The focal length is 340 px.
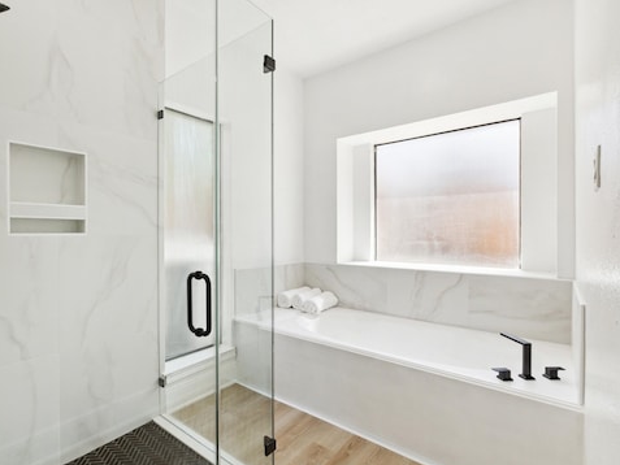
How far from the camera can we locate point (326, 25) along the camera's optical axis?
232 centimetres

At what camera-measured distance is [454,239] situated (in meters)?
2.66

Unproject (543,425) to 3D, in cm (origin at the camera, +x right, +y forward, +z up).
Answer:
(95, 148, -80)

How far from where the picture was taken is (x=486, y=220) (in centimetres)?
255

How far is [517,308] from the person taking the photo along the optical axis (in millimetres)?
2238

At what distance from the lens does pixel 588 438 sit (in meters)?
1.22

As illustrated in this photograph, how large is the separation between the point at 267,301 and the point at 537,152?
1.98m

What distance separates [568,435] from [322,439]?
1.10 meters

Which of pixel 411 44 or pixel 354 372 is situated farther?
pixel 411 44

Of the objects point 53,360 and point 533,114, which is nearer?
point 53,360

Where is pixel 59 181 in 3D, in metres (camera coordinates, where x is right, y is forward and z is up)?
(-1.13, 1.40, 0.23)

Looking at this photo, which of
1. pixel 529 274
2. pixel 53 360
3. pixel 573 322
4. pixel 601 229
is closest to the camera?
pixel 601 229

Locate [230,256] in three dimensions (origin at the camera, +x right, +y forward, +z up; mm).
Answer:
(-376, 1524, -111)

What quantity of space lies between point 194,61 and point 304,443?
2.08m

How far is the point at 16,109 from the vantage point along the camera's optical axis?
4.13 ft

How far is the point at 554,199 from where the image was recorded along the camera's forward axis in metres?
2.27

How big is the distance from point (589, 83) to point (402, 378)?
148 centimetres

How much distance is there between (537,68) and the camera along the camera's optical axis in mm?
2124

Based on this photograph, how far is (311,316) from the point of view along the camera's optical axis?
104 inches

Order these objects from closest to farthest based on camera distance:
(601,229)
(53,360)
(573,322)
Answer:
1. (601,229)
2. (53,360)
3. (573,322)

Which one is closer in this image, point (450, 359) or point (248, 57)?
point (248, 57)

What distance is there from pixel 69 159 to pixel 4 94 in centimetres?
32

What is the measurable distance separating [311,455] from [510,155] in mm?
2297
